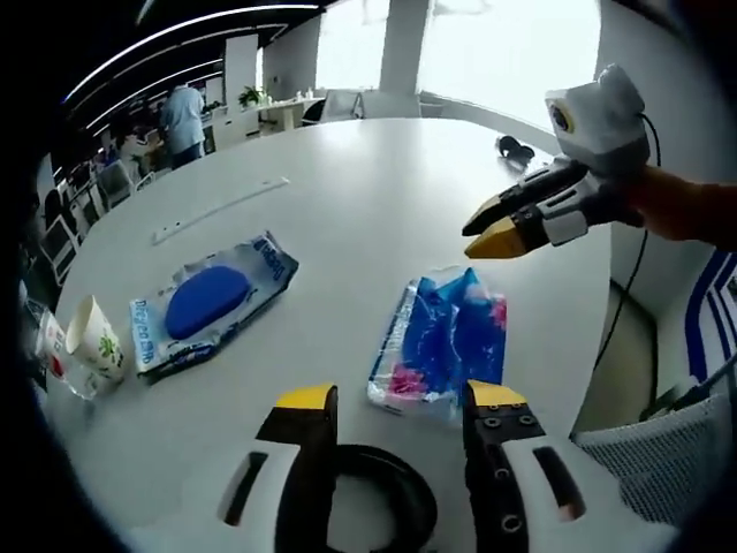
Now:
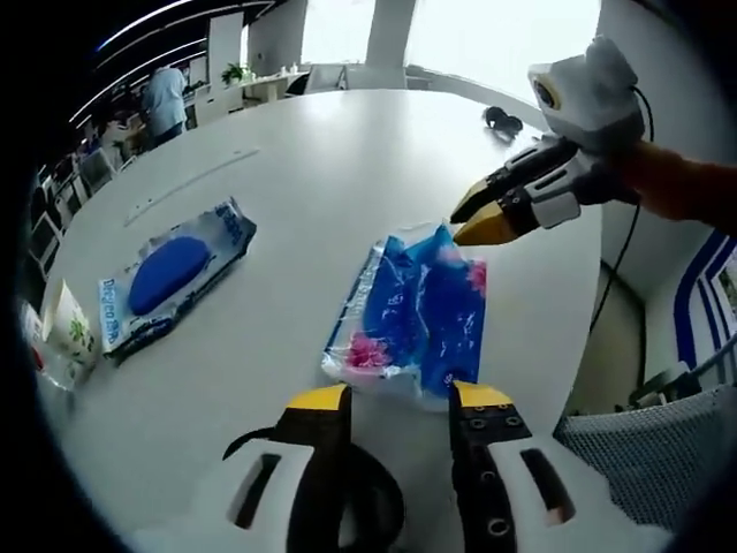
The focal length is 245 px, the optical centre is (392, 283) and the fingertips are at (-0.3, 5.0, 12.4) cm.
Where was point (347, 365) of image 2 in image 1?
[389, 392]
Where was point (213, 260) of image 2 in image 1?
[255, 294]
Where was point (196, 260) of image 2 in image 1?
[236, 292]
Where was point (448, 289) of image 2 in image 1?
[475, 325]
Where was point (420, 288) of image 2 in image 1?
[452, 326]
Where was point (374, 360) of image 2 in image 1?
[414, 386]
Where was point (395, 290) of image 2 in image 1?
[428, 326]
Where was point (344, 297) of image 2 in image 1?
[384, 332]
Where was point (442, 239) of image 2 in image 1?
[469, 279]
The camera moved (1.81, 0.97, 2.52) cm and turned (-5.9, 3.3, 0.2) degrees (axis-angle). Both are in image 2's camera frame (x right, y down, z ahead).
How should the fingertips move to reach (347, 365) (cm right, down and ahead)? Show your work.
In image 1: (389, 392)
Lens distortion: too large to triangulate
Estimated depth ≈ 15.1 cm
Right of the camera ≈ -2.9 cm
Down from the camera ≈ 5.3 cm
From the fingertips = (right, down, depth) - fingertips = (-2.9, 5.3, 15.1) - (-0.3, 5.0, 12.4) = (-2.6, 0.3, 2.7) cm
Is that point where the fingertips would close? no
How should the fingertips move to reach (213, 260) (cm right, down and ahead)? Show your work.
In image 1: (255, 294)
Lens distortion: too large to triangulate
Estimated depth ≈ 18.4 cm
Right of the camera ≈ -16.8 cm
Down from the camera ≈ -2.1 cm
From the fingertips = (right, down, depth) - fingertips = (-16.8, -2.1, 18.4) - (-0.3, 5.0, 12.4) = (-16.5, -7.1, 6.0) cm
Is that point where the fingertips would close? no
